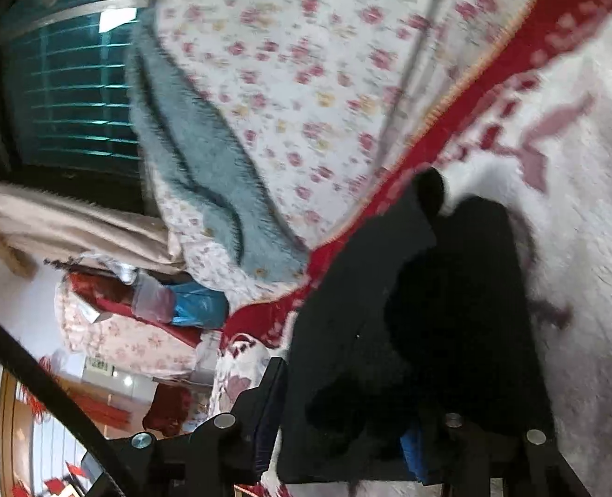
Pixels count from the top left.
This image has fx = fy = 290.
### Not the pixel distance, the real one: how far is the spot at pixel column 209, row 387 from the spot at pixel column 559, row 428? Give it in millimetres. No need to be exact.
1853 millimeters

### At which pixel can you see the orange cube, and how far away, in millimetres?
I can't see the orange cube here.

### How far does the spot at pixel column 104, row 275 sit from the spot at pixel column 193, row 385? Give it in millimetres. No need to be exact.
838 millimeters

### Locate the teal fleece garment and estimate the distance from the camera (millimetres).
column 199, row 173, 596 millimeters

